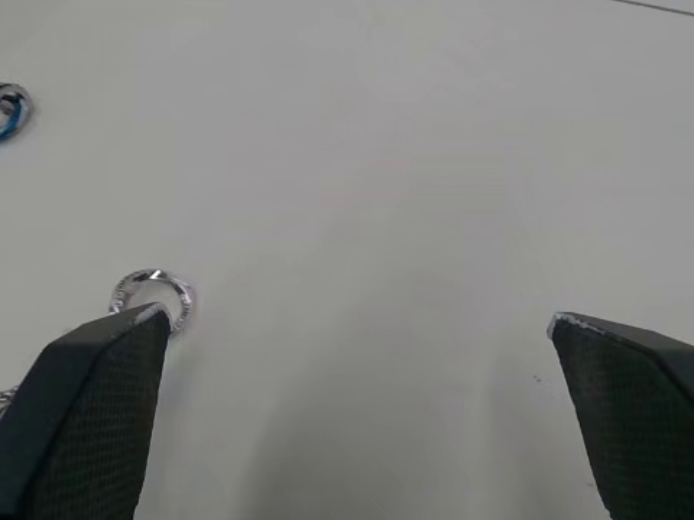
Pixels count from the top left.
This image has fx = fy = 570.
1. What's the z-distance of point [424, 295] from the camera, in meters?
Roughly 0.141 meters
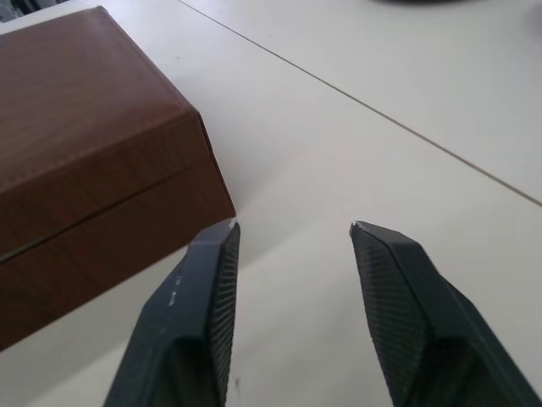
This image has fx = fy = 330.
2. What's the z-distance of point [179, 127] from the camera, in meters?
Roughly 0.141 meters
